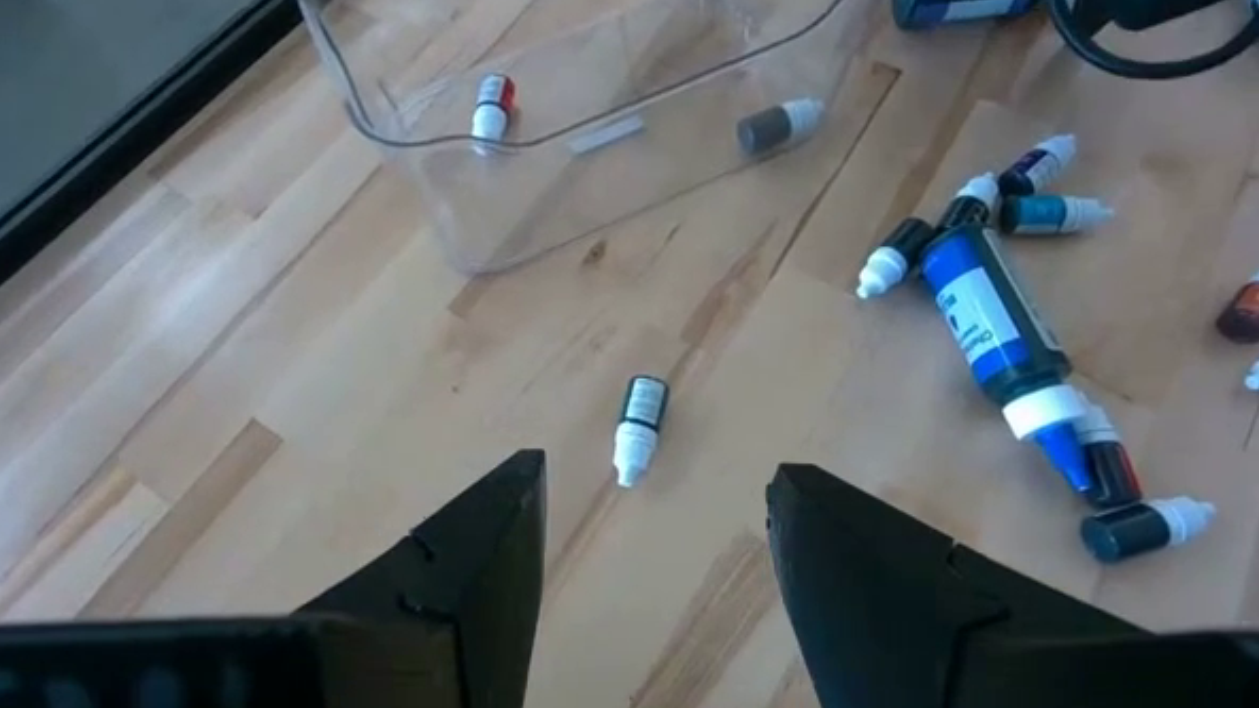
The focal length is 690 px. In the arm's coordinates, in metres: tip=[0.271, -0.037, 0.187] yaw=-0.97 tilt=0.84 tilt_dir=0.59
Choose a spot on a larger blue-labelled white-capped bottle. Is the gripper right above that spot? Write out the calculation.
Larger blue-labelled white-capped bottle: at (1009, 345)
Where the gripper would land: (626, 633)
Offset right in the image ~ 0.159 m
Offset up in the image ~ 0.105 m
Image right, in the arm's axes = (cos(yaw), sin(yaw)) = (cos(-0.97), sin(-0.97)) = (0.565, -0.825)
Image up, in the arm's axes = (-sin(yaw), cos(yaw)) = (0.825, 0.565)
Move = offset right * image right + offset up * image up = 0.159 * (0.565, -0.825) + 0.105 * (0.825, 0.565) = (0.176, -0.072) m
New position = tip + move = (0.271, -0.037) + (0.176, -0.072) = (0.447, -0.109) m
Length of the move = sqrt(0.176**2 + (-0.072)**2) = 0.190 m
Lined up (within 0.02 m)? 0.190 >= 0.02, so no
